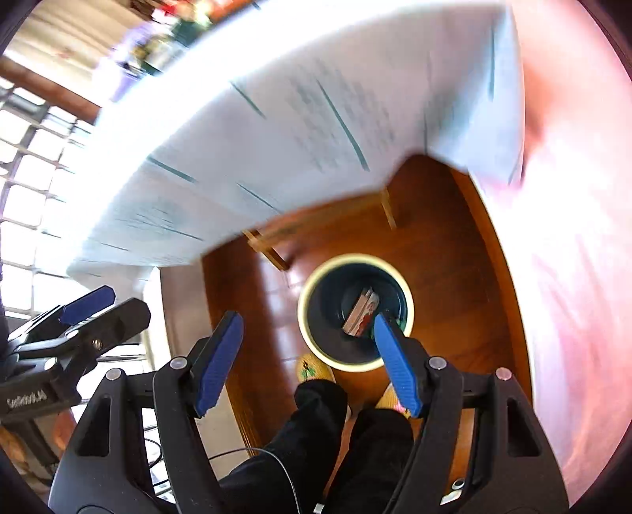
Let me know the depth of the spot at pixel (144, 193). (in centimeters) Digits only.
15.8
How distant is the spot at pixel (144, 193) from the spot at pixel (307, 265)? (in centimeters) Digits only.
63.1
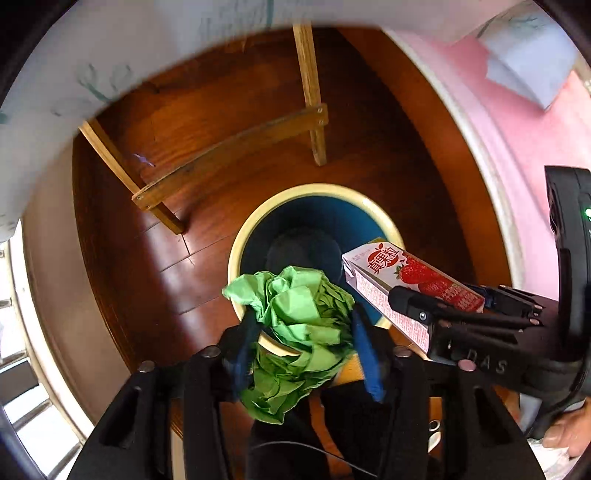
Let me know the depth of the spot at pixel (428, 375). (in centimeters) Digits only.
6.4
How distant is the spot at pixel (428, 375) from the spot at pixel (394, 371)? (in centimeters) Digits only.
1.4
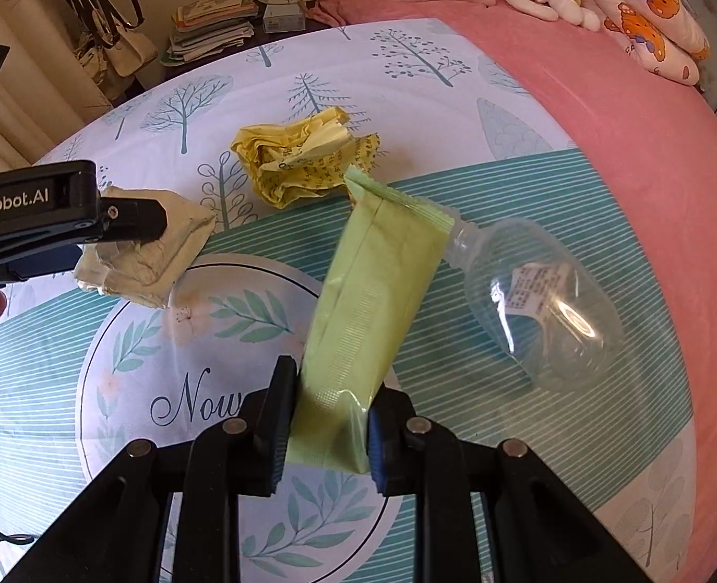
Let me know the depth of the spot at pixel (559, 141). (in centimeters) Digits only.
19.7
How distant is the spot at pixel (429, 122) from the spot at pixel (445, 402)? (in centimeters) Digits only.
18.1
